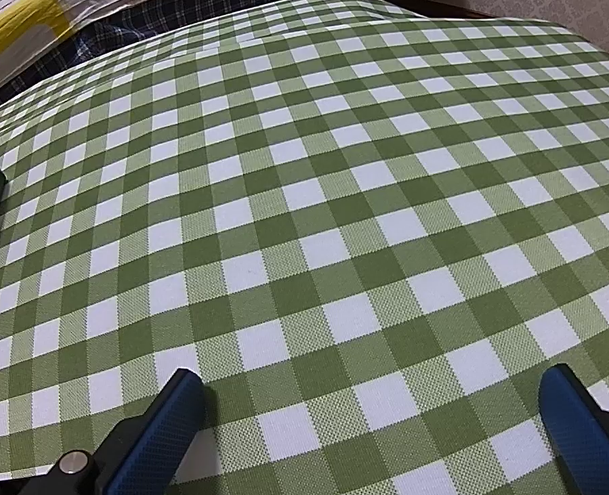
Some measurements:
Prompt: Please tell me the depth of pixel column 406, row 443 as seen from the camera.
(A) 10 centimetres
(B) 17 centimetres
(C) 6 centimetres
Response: A

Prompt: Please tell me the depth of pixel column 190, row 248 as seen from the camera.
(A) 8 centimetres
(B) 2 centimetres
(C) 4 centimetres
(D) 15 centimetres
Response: D

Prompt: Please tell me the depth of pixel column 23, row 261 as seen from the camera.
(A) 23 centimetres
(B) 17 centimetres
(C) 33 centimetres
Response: B

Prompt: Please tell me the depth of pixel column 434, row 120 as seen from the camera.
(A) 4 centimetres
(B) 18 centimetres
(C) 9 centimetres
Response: B

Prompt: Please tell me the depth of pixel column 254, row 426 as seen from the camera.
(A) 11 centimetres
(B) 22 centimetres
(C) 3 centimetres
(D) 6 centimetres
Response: A

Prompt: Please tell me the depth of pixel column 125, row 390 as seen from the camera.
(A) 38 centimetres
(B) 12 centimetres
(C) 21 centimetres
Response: B

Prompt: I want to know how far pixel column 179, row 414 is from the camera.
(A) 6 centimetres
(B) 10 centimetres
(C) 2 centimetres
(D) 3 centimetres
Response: B

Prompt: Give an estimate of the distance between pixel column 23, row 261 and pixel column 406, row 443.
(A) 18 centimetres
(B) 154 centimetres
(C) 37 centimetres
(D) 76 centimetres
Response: A

